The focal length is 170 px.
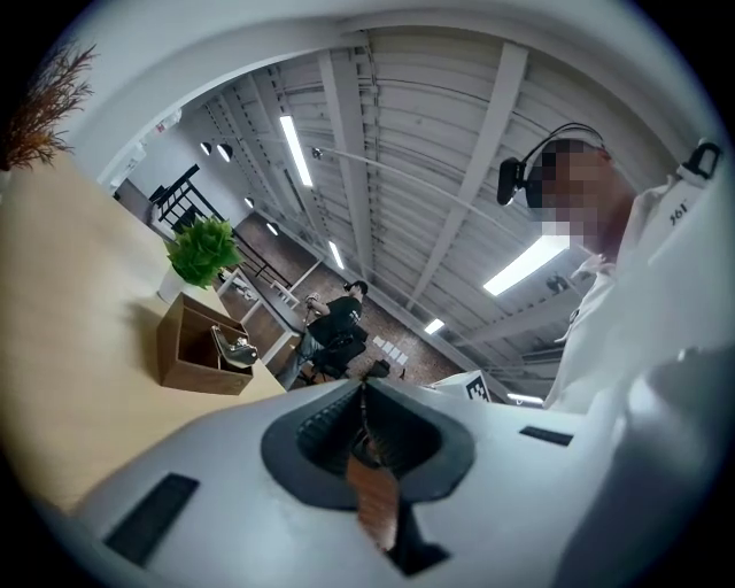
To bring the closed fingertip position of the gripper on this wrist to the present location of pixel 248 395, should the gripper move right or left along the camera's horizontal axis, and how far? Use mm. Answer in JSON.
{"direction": "left", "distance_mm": 312}

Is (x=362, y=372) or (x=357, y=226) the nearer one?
(x=357, y=226)

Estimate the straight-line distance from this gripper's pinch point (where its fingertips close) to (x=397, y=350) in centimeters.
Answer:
500.2

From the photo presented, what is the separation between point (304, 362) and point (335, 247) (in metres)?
3.129

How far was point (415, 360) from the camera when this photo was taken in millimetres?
4662

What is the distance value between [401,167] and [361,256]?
2316 mm

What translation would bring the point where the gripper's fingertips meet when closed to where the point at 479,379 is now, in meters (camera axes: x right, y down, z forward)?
(0.153, 0.069, 0.094)

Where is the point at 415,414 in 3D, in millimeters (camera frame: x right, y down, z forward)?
(21, 52, 64)

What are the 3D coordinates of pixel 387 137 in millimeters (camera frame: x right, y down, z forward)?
(265, -1831, 1630)

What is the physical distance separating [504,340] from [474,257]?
217.6 cm

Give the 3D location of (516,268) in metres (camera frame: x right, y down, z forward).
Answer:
(1.302, -0.212, 1.214)

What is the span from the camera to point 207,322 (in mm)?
293

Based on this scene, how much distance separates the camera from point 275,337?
2956 millimetres

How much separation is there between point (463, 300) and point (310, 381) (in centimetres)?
308.5

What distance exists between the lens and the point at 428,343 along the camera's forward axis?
4.792 metres

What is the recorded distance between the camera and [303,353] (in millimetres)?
1570

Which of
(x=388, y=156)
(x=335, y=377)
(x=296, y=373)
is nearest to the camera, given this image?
(x=296, y=373)

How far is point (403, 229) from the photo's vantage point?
2.844m

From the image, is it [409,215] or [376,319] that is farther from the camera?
[376,319]

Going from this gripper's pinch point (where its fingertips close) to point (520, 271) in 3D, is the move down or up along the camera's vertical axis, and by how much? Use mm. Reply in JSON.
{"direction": "up", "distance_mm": 236}

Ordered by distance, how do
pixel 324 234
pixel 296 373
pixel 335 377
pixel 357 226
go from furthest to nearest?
pixel 324 234 > pixel 357 226 > pixel 335 377 > pixel 296 373

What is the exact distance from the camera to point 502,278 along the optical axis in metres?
1.414

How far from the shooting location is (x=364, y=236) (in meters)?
3.484

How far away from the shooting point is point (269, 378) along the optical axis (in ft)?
1.698

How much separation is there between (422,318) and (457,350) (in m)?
1.357

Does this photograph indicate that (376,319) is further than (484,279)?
Yes

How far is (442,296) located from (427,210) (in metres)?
2.066
